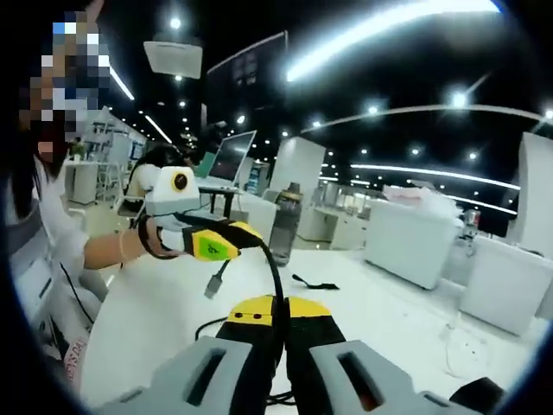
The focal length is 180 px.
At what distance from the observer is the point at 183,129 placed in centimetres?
496.6

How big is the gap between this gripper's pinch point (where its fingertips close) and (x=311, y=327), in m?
0.06

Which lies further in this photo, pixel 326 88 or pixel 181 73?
pixel 326 88

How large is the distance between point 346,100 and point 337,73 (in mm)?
758

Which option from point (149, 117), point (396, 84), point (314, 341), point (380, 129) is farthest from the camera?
point (149, 117)

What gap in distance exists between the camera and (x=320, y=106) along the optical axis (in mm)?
3407

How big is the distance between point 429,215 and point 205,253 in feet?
2.21

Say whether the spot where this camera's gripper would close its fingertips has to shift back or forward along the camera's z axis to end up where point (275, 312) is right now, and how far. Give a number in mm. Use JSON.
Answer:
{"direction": "back", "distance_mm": 43}

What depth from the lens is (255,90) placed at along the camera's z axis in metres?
0.66

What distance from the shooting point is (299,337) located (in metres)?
0.06

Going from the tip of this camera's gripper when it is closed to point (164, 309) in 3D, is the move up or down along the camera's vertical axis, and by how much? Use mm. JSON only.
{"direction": "down", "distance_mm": 107}

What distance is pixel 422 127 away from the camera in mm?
2659

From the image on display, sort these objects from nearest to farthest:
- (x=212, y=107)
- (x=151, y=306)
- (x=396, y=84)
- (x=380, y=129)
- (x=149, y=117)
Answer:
(x=151, y=306), (x=212, y=107), (x=396, y=84), (x=380, y=129), (x=149, y=117)

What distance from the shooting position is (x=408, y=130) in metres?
3.04

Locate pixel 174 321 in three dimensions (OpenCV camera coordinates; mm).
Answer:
(-168, 170, 199)

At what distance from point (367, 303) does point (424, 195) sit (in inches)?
17.41

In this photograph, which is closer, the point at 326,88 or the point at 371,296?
the point at 371,296

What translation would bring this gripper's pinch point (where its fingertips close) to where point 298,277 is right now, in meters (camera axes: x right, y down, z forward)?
(0.021, 0.124, 0.319)

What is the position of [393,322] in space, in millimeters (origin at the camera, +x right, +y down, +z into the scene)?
(243, 257, 300)

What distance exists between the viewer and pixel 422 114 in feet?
7.57

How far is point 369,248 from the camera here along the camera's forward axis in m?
0.75

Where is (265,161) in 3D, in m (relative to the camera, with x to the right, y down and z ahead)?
(-0.627, -1.461, 5.481)

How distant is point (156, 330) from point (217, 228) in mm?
182

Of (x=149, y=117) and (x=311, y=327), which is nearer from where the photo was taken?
(x=311, y=327)

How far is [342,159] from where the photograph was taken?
5.54 meters

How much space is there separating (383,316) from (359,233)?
103.96 inches

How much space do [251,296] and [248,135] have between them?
64.9 centimetres
